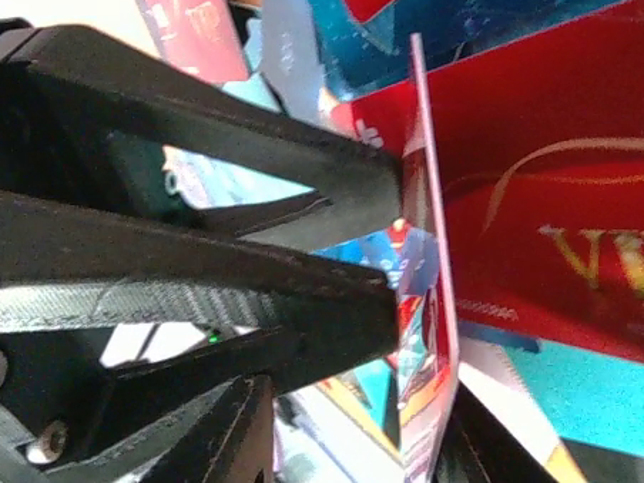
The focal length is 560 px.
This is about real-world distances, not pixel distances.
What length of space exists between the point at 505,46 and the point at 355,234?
0.06 m

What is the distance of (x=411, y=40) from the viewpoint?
0.290 ft

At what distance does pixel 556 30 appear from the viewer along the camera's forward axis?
0.07 meters

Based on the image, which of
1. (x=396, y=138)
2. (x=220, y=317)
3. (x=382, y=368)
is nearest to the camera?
(x=220, y=317)

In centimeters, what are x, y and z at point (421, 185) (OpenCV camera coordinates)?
(1.7, -0.9, 9.3)

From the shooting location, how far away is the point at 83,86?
4.18 inches

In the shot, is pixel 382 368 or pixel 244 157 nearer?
pixel 244 157

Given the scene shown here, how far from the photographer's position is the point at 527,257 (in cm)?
9.5

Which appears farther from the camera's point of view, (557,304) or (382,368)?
(382,368)

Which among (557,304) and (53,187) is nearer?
(557,304)

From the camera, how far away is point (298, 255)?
0.09m

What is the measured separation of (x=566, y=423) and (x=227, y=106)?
9.5 cm

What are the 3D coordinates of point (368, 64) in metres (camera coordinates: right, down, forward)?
(0.009, -0.033, 0.102)

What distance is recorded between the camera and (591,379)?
0.328 feet

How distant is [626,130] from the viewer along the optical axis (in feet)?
0.22

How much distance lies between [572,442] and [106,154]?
0.382 feet

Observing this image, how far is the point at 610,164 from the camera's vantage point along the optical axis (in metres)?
0.07

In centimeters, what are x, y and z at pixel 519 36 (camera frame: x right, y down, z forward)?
(2.6, -2.7, 7.1)

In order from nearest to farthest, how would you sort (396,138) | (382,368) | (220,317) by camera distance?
(220,317) → (396,138) → (382,368)

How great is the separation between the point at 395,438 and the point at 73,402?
181mm

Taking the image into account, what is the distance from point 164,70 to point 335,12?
3.7cm

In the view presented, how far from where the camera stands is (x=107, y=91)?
0.11 m

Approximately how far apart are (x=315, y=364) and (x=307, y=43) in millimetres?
66
